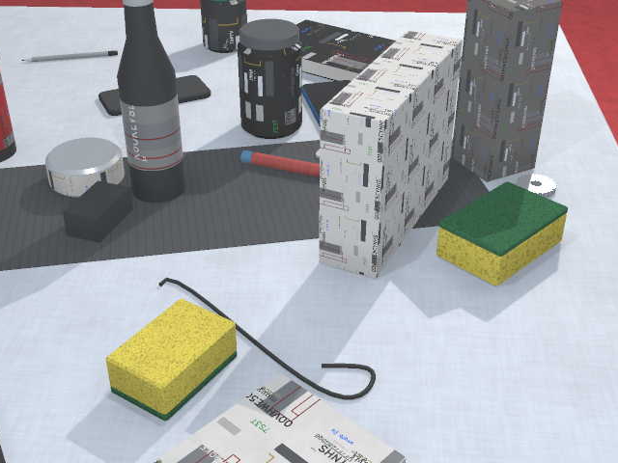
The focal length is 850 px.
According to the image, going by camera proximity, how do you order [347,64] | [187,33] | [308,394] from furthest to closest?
1. [187,33]
2. [347,64]
3. [308,394]

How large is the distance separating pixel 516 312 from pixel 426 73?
0.768ft

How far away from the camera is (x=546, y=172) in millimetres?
979

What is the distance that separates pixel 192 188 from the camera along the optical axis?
948 mm

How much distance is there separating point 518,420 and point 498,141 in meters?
0.370

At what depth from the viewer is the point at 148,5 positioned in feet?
2.697

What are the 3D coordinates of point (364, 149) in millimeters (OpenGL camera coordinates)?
(48, 71, -739)

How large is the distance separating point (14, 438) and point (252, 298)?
0.245m

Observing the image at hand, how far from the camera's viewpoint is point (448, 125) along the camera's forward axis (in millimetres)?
909

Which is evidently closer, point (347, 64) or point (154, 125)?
point (154, 125)

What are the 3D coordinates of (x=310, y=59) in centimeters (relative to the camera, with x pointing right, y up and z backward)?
(0.2, 24.4, -120.6)

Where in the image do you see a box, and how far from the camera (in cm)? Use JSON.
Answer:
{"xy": [385, 150], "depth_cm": 73.7}

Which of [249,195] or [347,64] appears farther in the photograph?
[347,64]

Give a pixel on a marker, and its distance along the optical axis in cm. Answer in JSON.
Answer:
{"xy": [280, 163], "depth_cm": 97.3}

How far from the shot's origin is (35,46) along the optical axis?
51.63 inches

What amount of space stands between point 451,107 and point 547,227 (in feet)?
0.550

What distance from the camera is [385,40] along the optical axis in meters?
1.263

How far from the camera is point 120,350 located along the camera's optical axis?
666 mm

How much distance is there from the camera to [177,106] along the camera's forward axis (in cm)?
88.7
